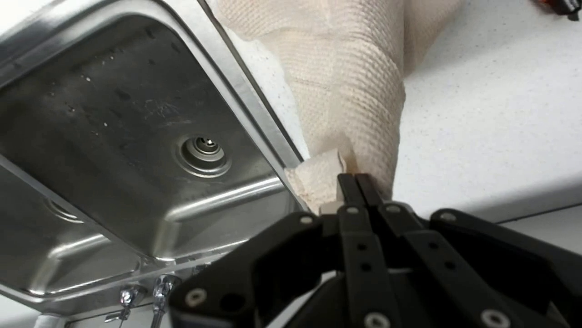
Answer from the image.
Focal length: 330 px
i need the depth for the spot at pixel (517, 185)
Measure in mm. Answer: Maybe 503mm.
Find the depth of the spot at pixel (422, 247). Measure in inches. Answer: I'd say 3.8in.
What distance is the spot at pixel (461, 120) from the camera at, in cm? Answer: I'd estimate 43.0cm.
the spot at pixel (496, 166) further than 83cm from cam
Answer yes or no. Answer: no
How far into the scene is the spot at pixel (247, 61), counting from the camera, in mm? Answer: It's about 389mm away.
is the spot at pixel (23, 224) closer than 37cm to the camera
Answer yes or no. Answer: no
